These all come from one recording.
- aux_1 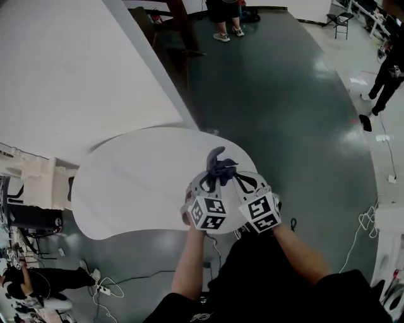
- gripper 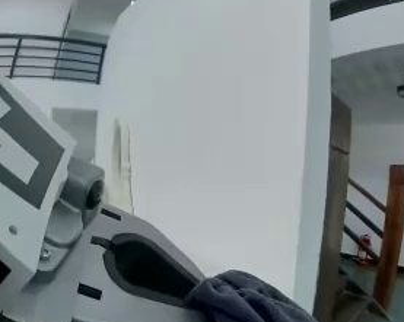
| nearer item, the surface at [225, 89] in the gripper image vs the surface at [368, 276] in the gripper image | The surface at [225, 89] in the gripper image. |
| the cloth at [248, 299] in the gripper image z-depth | 0.12 m. |
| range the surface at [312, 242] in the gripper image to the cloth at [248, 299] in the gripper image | 0.42 m. |
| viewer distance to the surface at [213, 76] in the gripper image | 0.82 m. |
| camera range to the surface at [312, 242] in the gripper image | 0.46 m. |
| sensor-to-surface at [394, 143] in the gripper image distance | 2.25 m. |
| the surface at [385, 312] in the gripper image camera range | 1.06 m. |
